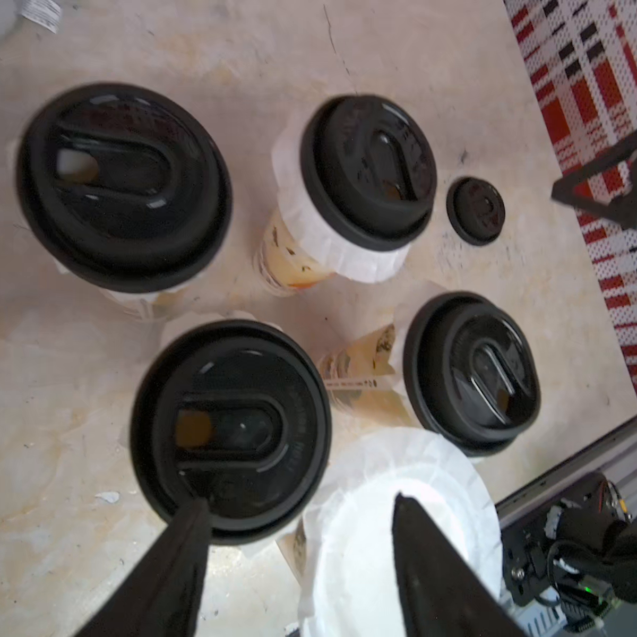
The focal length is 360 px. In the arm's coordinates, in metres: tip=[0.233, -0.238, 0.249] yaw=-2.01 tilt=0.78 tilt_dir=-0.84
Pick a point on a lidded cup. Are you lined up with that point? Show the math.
Lidded cup: at (231, 430)
Spot straight below the gripper: (251, 480)
Gap right in the picture ≈ -0.008 m
Gap up in the picture ≈ 0.019 m
Picture right, in the arm's axes = (cos(yaw), sin(yaw)) = (cos(-2.01), sin(-2.01)) = (-0.425, -0.905)
Picture up, in the arm's axes = (-sin(yaw), cos(yaw)) = (0.905, -0.425)
Move = gap right * picture right + gap up * picture up = -0.008 * (-0.425, -0.905) + 0.019 * (0.905, -0.425) = (0.021, -0.001) m
Goal = tip + move = (0.233, -0.238) + (0.021, -0.001) = (0.254, -0.239) m
Length of the move = sqrt(0.021^2 + (-0.001)^2) = 0.021 m
Lined up (within 0.02 m)? 0.021 >= 0.02, so no
